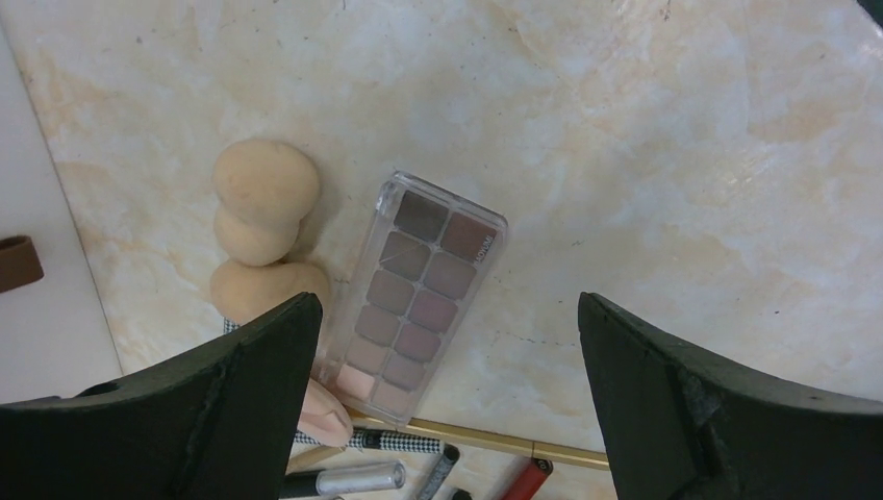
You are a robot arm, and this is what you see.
Prompt: Does a tool sliding straight from the eyeshadow palette to the brown clip move toward the image's left edge?
Response: yes

Prompt: If the eyeshadow palette and the brown clip were packed in a box in reverse order from how the photo shows them, which side would the brown clip be on, right or left?
Response: right

